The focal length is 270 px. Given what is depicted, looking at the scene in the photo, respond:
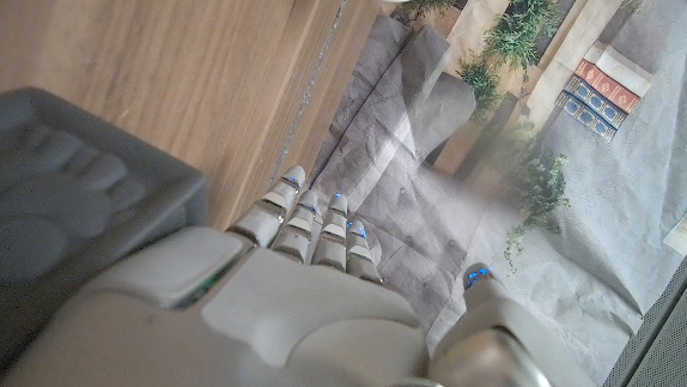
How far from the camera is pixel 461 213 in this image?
0.607m

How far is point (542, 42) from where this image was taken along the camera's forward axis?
0.537m

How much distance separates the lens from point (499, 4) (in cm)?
53.2

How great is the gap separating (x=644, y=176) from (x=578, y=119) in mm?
190

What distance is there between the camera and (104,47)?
3.65 inches

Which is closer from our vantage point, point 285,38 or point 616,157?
point 285,38

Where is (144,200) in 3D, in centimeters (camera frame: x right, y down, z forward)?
(-5.4, 0.2, 7.4)

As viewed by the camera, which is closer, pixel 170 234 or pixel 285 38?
pixel 170 234

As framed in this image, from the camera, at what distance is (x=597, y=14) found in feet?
1.715

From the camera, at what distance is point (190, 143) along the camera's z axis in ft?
0.517

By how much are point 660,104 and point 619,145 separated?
0.102 m

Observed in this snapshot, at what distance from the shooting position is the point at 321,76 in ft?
1.161

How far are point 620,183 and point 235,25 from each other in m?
0.774

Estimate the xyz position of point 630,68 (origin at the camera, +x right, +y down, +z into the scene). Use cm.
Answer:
(57.9, -23.2, 52.5)

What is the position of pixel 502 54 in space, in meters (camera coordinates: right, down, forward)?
(0.322, -0.259, 0.538)

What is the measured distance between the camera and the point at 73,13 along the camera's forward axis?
0.080 m

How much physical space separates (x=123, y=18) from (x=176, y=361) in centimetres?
10.4

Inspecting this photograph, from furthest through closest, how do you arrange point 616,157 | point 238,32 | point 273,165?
point 616,157 > point 273,165 > point 238,32

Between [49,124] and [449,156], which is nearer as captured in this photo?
[49,124]

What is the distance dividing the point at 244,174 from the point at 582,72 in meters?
0.677

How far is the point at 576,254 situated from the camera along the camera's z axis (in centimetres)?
58.6

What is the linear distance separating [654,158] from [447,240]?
45.5 cm

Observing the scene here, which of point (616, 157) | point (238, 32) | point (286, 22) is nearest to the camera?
point (238, 32)
